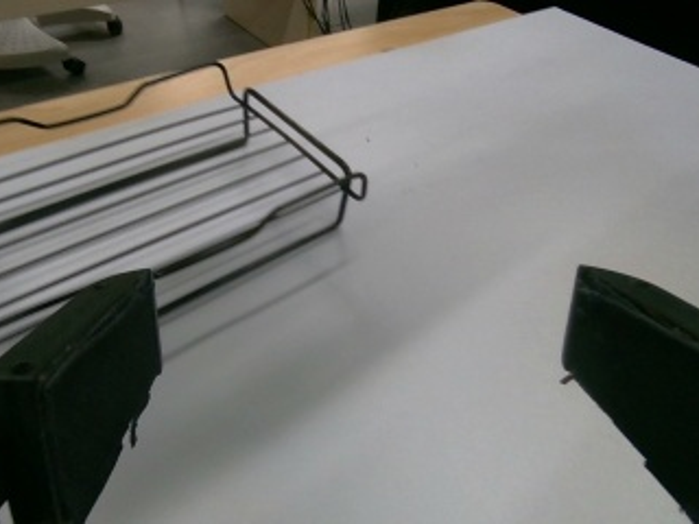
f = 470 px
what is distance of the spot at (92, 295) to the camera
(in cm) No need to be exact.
It's about 8 cm away.
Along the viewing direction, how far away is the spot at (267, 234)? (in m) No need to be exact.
Around 0.28 m.
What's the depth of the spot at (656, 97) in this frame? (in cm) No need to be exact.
Close to 48 cm.
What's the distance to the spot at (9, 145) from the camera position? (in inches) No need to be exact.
I'd estimate 13 in.
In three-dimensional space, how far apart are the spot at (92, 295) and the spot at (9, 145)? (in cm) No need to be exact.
About 34 cm apart.
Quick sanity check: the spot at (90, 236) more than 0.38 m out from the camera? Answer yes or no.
No.
